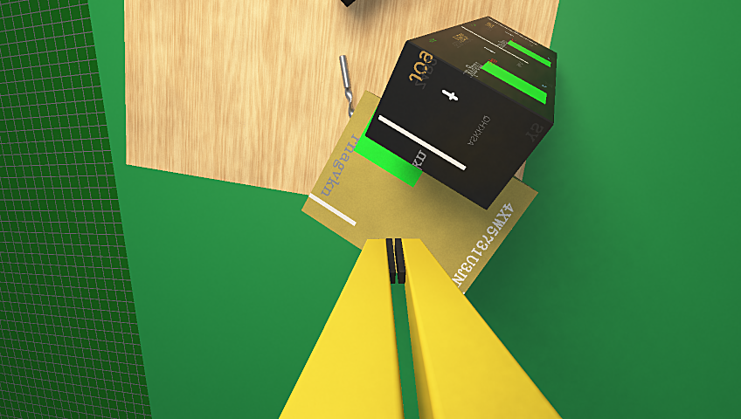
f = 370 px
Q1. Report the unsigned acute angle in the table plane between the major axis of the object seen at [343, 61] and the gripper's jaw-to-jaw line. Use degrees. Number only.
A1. 81

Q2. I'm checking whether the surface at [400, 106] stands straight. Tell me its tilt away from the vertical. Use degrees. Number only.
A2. 69

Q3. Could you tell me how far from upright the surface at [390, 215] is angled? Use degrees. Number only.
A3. 90

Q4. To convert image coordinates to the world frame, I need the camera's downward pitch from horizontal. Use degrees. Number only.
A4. 73

